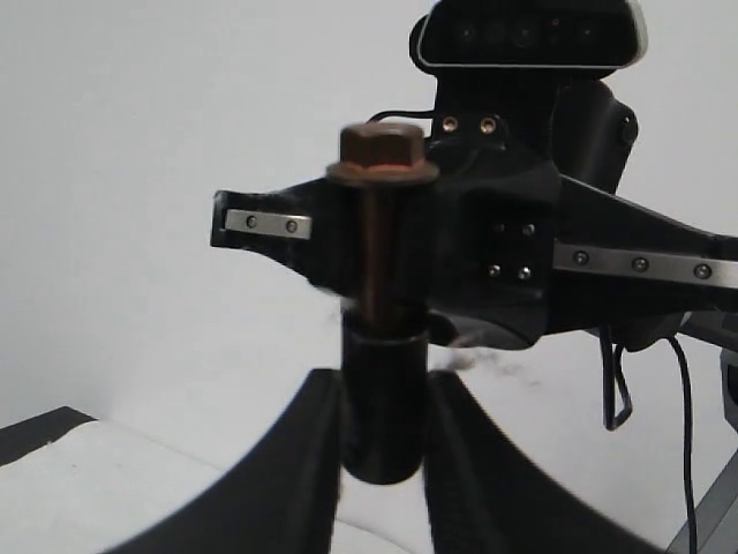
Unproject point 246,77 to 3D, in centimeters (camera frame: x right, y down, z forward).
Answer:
(-14.7, -20.7, 67.8)

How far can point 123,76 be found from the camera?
719mm

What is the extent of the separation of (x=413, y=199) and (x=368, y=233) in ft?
0.035

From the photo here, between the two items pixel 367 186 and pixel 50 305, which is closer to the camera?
pixel 367 186

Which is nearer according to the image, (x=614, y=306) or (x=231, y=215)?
(x=614, y=306)

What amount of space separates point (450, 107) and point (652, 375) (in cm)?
55.3

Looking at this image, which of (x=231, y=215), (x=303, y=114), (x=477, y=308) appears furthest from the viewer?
(x=303, y=114)

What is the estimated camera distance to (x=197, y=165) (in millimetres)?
715

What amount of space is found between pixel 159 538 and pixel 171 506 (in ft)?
2.388

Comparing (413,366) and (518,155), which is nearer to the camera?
(413,366)

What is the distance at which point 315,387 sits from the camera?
10.5 centimetres

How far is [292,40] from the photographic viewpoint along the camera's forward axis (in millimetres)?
657

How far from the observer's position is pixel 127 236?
760 millimetres

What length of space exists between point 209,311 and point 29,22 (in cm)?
43.7

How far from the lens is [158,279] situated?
0.762 meters

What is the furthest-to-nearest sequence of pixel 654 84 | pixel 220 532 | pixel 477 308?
1. pixel 654 84
2. pixel 477 308
3. pixel 220 532

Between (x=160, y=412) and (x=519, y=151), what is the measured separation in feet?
2.481

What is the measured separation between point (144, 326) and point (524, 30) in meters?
0.717

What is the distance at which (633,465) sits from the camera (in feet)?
2.147

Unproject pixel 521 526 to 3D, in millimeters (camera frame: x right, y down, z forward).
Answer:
(17, 31, 65)

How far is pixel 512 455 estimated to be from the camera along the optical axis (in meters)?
0.084

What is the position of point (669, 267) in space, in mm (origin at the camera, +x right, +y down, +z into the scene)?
(83, 4, 159)

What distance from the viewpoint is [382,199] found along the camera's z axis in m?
0.103
